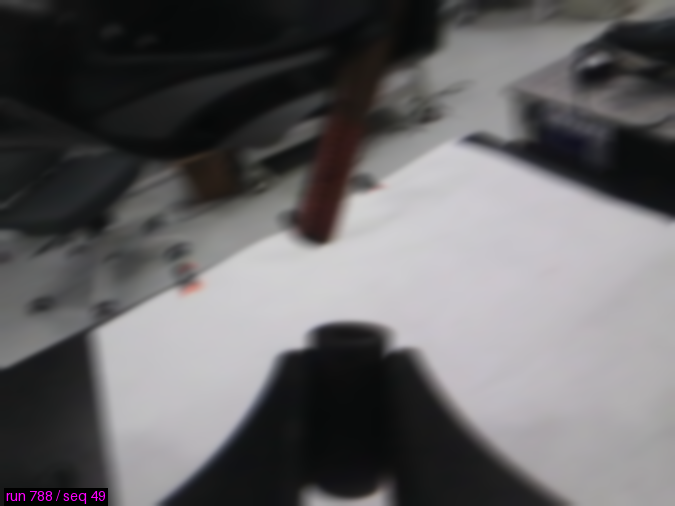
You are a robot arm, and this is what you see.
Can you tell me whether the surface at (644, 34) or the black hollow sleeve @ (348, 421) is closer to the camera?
the black hollow sleeve @ (348, 421)

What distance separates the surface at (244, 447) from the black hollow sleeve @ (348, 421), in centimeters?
3.1 cm

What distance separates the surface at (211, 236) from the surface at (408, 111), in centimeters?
125.8 cm

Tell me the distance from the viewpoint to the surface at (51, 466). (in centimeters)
50.4 cm

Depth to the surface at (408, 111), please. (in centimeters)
279.6 cm

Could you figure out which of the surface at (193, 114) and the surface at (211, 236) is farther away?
the surface at (211, 236)

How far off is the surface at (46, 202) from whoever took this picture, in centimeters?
193.7 cm

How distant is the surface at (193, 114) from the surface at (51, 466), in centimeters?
51.8 cm

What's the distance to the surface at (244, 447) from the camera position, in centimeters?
8.0 cm

